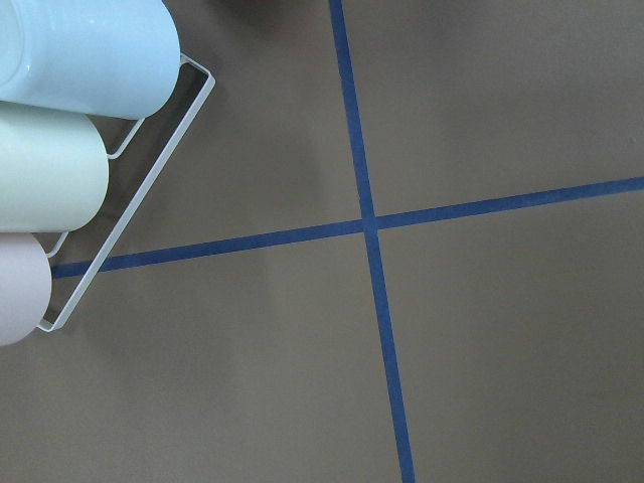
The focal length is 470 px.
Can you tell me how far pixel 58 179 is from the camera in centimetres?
23.9

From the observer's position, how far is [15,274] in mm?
247

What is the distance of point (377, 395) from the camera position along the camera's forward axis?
0.352m

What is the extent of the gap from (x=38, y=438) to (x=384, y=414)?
265 millimetres

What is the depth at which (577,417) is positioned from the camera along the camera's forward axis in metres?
0.349

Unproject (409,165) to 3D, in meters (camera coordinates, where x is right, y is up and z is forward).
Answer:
(0.065, 0.059, 0.351)

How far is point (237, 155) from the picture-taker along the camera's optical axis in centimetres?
35.2

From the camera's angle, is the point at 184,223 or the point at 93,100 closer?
the point at 93,100

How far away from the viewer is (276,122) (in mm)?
352

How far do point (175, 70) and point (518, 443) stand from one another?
347 mm

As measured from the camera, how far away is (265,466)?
35.4 centimetres

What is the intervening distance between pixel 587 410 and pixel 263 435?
0.244 metres

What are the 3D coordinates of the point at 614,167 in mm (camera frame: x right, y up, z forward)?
(218, 57, 348)

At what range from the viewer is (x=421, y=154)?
0.350m

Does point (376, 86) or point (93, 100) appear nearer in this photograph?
point (93, 100)

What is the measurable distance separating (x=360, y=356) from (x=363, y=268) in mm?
67

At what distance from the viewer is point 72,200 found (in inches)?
9.83

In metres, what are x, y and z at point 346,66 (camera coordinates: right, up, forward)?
(0.018, 0.133, 0.351)

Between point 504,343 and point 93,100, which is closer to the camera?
point 93,100

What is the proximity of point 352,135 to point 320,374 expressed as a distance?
0.596 feet

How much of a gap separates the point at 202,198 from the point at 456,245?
19.3 centimetres
